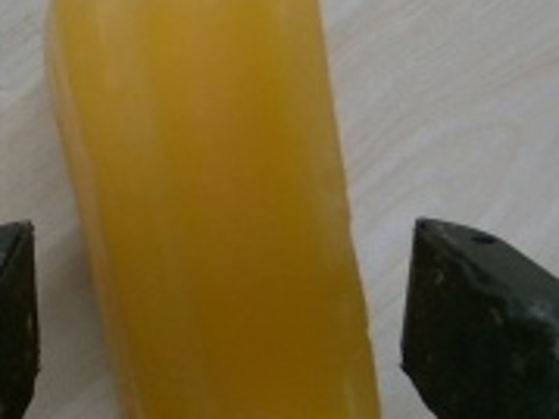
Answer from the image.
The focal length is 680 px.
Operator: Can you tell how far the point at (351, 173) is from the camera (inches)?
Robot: 6.4in or so.
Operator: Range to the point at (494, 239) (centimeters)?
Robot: Depth: 9.8cm.
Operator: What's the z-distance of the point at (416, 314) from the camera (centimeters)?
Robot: Its depth is about 10.3cm.
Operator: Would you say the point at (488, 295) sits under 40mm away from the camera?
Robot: No
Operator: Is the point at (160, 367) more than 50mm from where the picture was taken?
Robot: Yes
